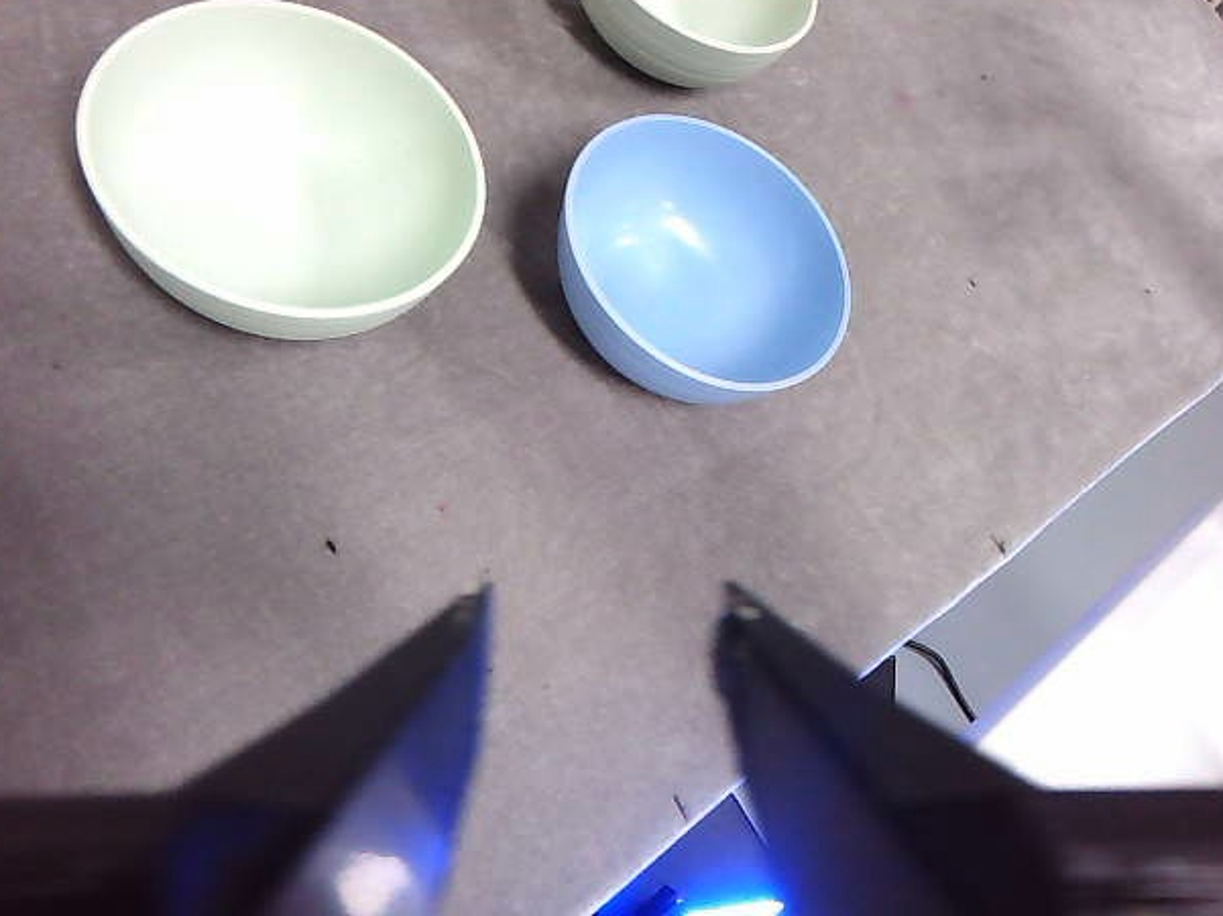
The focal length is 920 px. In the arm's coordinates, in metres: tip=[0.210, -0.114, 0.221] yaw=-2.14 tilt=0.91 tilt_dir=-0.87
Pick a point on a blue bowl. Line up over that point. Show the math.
Blue bowl: at (707, 253)
Spot straight below the gripper: (378, 819)
Error right in the picture ≈ 0.127 m
Error up in the picture ≈ 0.257 m
Picture right, in the arm's axes = (cos(yaw), sin(yaw)) = (cos(-2.14), sin(-2.14)) = (-0.539, -0.842)
Picture up, in the arm's axes = (-sin(yaw), cos(yaw)) = (0.842, -0.539)
Move = error right * picture right + error up * picture up = 0.127 * (-0.539, -0.842) + 0.257 * (0.842, -0.539) = (0.148, -0.245) m
New position = tip + move = (0.210, -0.114) + (0.148, -0.245) = (0.358, -0.359) m
Distance to move = sqrt(0.148^2 + (-0.245)^2) = 0.286 m
Lined up before moving (within 0.02 m)? 0.286 >= 0.02, so no
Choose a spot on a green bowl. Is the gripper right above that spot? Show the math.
Green bowl: at (281, 165)
Spot straight below the gripper: (378, 819)
Error right in the picture ≈ -0.070 m
Error up in the picture ≈ 0.246 m
Picture right, in the arm's axes = (cos(yaw), sin(yaw)) = (cos(-2.14), sin(-2.14)) = (-0.539, -0.842)
Picture up, in the arm's axes = (-sin(yaw), cos(yaw)) = (0.842, -0.539)
Move = error right * picture right + error up * picture up = -0.070 * (-0.539, -0.842) + 0.246 * (0.842, -0.539) = (0.245, -0.074) m
New position = tip + move = (0.210, -0.114) + (0.245, -0.074) = (0.455, -0.188) m
Distance to move = sqrt(0.245^2 + (-0.074)^2) = 0.256 m
Lined up (within 0.02 m)? 0.256 >= 0.02, so no
